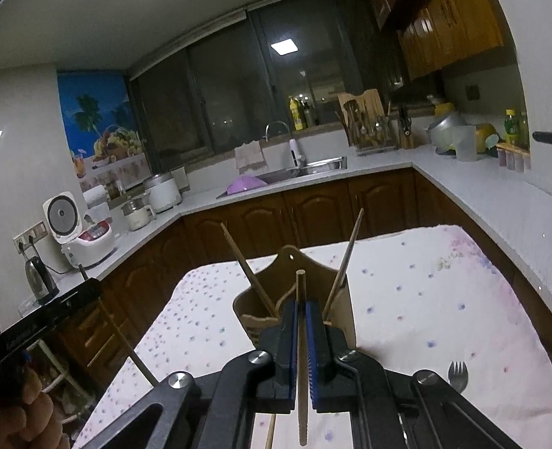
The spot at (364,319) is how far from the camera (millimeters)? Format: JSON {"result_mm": 407}
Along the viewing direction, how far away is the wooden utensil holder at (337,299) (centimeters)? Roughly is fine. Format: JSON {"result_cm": 28}
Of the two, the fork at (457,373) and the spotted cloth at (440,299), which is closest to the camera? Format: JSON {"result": "fork"}
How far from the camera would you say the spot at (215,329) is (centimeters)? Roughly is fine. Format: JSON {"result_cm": 50}
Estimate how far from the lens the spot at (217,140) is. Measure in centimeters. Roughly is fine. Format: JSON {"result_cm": 212}
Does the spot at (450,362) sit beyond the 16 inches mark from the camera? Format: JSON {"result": false}
